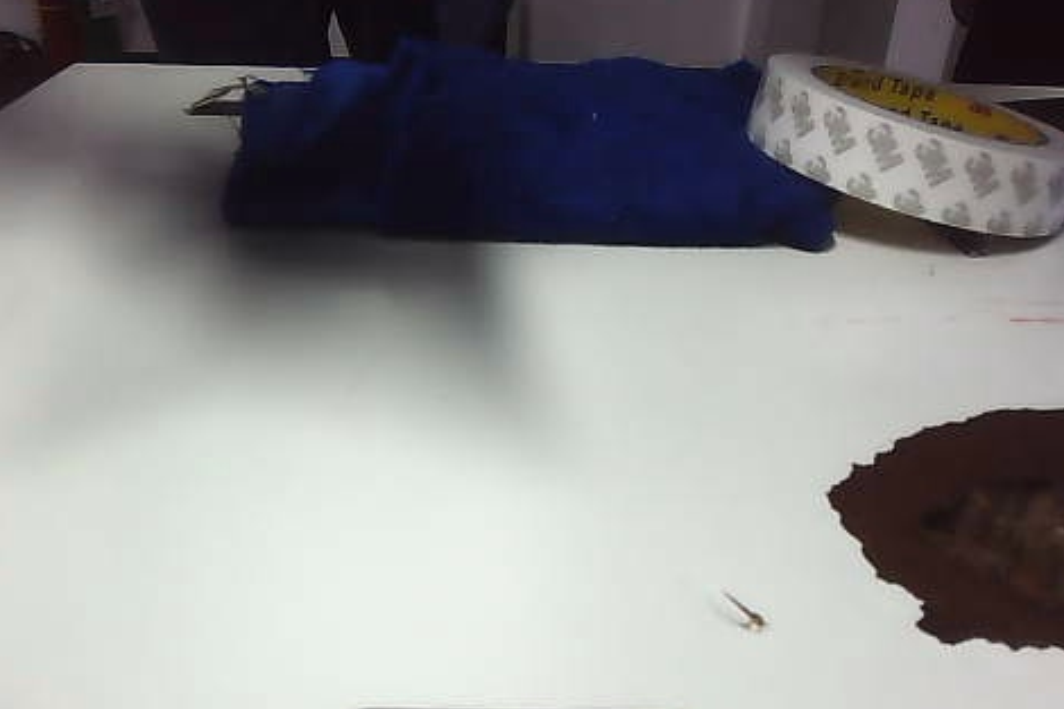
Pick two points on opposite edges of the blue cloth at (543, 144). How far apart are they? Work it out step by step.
True size ≈ 19.8 cm
Edges: (244, 130), (766, 155)
Size in pixels = √((766 − 244)² + (155 − 130)²) = 523 px
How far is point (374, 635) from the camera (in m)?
0.184
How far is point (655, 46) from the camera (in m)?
3.227
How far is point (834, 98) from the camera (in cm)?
32.4
